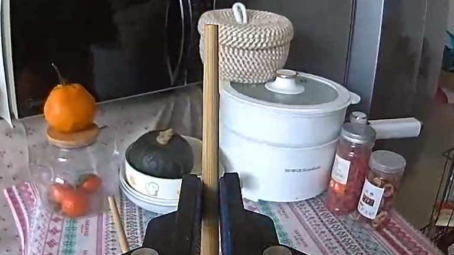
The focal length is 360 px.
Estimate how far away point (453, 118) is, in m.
2.03
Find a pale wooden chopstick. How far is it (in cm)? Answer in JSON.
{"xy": [210, 254], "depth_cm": 12.4}
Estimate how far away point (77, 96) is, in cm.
51.3
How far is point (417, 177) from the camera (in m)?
1.27
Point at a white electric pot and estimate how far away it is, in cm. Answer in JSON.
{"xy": [279, 129], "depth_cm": 53.8}
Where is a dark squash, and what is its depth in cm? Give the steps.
Position in the image: (161, 153)
Edge pixels: (159, 130), (159, 177)
Size in pixels = 177 − 130 = 47 px
Actual size ≈ 7.5 cm
Distance = focal length × actual size / size in pixels = 360 × 7.5 / 47 = 57.4 cm
